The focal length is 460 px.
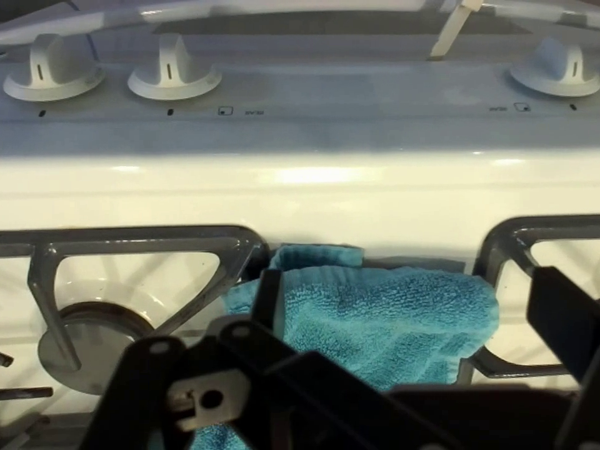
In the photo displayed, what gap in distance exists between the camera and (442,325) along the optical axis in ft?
0.90

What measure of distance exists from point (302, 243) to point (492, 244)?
119 millimetres

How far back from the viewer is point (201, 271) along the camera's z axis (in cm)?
33.3

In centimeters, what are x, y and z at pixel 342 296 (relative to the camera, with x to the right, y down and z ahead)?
(2.5, 4.2, 26.9)

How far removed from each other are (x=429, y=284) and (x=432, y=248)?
0.086 feet

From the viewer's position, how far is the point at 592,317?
0.12m

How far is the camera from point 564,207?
10.74 inches

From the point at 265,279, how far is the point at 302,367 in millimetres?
56

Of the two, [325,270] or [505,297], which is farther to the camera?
[505,297]

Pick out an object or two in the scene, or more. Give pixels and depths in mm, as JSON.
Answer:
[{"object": "stove", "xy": [357, 206], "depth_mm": 269}, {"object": "towel", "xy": [382, 322], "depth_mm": 272}]

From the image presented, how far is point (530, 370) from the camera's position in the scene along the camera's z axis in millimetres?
320

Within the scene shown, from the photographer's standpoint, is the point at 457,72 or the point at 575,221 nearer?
the point at 575,221

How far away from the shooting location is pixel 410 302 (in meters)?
0.27

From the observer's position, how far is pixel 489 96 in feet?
0.96

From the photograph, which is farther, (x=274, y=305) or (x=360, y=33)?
(x=360, y=33)

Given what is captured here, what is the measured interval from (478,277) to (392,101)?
0.12m

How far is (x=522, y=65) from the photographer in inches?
11.77

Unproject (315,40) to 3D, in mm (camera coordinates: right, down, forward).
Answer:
(13, -152, 381)
